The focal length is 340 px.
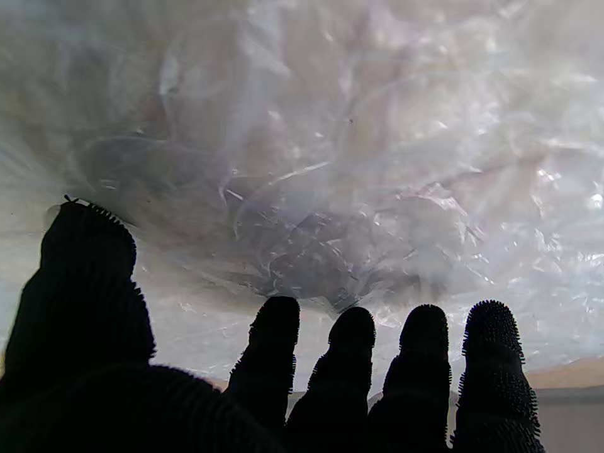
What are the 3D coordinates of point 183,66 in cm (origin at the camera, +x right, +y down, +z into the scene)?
(-2.5, -3.3, 7.4)

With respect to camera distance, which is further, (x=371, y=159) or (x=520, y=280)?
(x=520, y=280)

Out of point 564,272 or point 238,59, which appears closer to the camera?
point 238,59

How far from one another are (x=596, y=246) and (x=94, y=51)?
0.549ft

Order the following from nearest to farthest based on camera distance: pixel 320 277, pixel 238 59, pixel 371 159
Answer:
pixel 238 59
pixel 371 159
pixel 320 277

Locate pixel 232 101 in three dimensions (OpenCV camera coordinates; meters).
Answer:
(-0.016, -0.029, 0.081)

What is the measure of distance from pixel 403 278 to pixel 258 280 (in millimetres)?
58

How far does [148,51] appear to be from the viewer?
0.235 ft

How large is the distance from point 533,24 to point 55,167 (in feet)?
0.376

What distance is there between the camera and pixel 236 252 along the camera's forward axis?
12.1 centimetres

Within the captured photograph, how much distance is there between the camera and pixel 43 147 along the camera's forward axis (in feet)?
0.283

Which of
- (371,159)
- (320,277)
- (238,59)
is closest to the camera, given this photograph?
(238,59)

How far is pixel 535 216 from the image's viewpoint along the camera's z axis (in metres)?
0.110

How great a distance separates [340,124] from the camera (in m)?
0.085

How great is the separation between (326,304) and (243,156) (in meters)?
0.085

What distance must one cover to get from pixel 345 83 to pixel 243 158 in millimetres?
31

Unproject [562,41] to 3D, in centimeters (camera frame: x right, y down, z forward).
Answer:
(5.4, -3.8, 6.9)

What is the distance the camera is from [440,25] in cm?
6.7

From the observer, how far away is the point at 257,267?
128 mm

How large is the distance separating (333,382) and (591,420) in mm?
578

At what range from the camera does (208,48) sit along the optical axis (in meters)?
0.071

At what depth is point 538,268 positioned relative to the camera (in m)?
0.133

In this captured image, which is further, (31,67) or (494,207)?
(494,207)
